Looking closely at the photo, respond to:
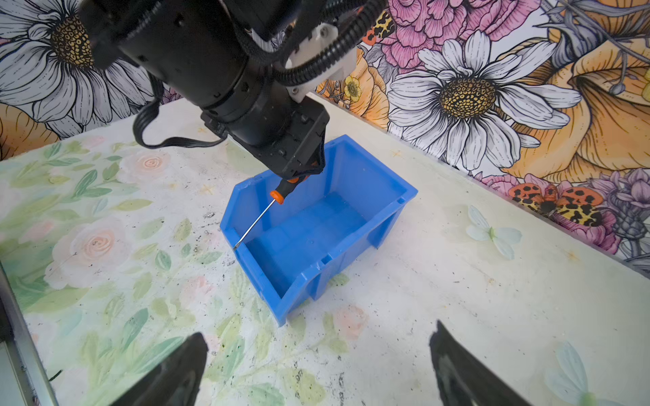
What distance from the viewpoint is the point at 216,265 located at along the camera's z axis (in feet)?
1.128

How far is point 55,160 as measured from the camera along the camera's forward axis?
1.442 ft

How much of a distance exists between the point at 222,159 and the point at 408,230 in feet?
1.309

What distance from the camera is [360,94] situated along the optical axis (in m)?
0.628

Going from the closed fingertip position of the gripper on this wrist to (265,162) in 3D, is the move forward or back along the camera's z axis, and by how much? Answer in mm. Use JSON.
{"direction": "forward", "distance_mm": 102}

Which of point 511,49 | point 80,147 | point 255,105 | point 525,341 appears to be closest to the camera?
point 255,105

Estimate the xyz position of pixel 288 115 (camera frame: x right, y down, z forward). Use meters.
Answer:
(-0.025, -0.076, 0.189)

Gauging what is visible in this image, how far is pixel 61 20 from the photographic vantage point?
42.9cm

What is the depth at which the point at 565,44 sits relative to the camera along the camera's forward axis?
35.3 cm

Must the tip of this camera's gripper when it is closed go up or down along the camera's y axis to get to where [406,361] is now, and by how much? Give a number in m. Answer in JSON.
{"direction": "down", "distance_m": 0.129}

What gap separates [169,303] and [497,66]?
25.76 inches

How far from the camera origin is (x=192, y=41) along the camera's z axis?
11.7 cm

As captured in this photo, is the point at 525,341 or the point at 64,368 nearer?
the point at 64,368

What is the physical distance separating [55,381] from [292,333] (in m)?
0.264

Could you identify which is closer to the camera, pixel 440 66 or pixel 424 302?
pixel 424 302

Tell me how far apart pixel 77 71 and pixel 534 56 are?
87.9cm

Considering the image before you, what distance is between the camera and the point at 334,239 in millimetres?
389

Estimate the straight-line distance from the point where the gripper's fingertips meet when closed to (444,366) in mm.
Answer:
48

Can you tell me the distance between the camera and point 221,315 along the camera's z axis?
11.95 inches

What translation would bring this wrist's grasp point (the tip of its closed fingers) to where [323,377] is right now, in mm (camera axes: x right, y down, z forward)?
(7, 136, 181)

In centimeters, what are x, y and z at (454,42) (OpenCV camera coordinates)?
(26.4, -31.0, 44.0)

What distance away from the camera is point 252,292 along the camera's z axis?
0.325 m

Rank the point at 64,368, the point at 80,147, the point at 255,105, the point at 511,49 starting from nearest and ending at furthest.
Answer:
1. the point at 255,105
2. the point at 64,368
3. the point at 511,49
4. the point at 80,147

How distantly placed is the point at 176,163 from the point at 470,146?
64.0cm

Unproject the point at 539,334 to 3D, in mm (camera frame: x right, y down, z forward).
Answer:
(324, 166, 331)

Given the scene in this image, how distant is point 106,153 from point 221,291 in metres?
0.395

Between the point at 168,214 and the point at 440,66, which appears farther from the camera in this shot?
the point at 440,66
